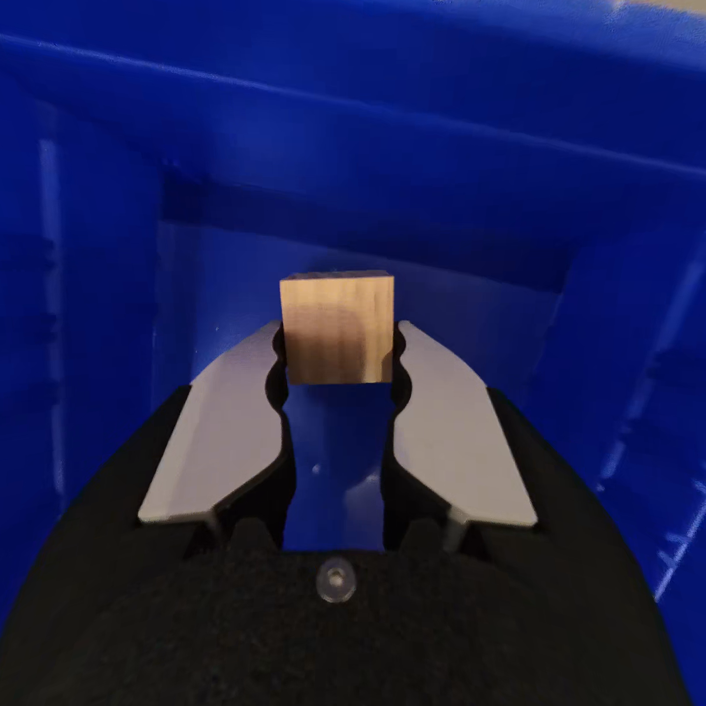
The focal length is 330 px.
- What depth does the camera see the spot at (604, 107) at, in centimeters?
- Roughly 5.9 cm.
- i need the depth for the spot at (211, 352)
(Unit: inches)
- Roughly 6.3 in.
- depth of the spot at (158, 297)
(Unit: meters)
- Roughly 0.151 m.
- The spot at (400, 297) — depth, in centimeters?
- Roughly 15.3 cm.
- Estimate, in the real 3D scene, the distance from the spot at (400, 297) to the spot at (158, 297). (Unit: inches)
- Roughly 4.4 in.
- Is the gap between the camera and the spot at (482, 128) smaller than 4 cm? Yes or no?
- No.
